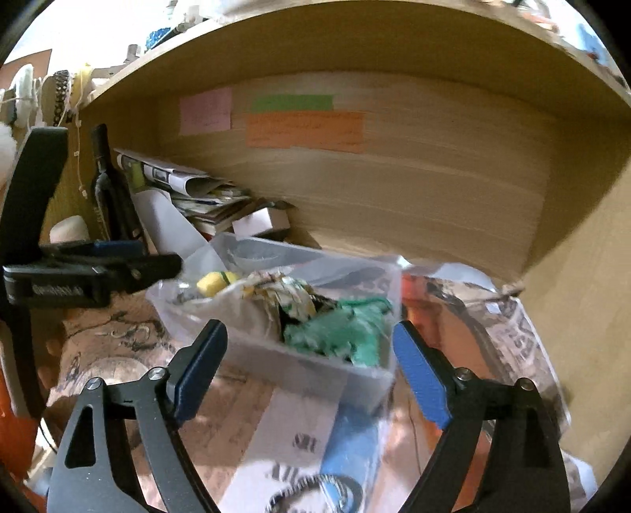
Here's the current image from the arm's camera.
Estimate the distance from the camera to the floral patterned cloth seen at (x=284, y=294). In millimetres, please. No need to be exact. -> 229 mm.
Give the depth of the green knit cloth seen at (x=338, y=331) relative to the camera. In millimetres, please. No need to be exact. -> 185 mm.
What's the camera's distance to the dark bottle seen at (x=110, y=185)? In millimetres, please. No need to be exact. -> 268 mm.
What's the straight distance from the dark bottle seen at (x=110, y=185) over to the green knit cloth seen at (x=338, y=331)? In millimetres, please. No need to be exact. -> 383 mm.
